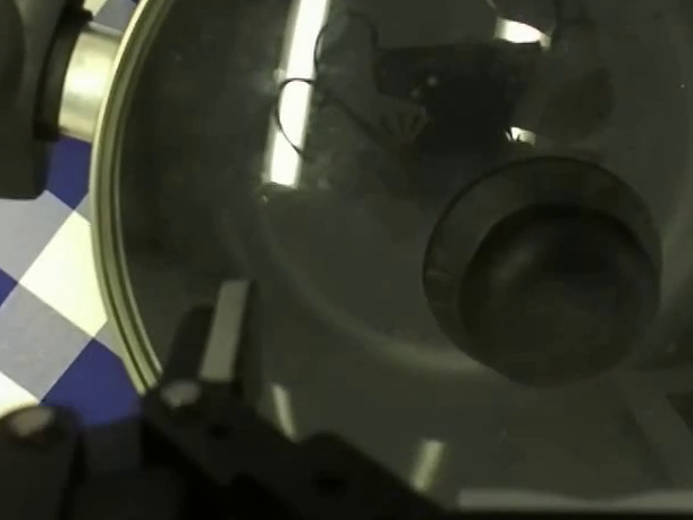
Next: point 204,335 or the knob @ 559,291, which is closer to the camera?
Point 204,335.
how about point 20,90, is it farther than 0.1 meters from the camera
Yes.
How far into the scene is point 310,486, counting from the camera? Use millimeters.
92 millimeters.
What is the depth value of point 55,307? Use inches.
14.7 inches.
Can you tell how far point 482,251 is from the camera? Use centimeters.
20.2 centimeters.
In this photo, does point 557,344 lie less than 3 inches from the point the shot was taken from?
No.
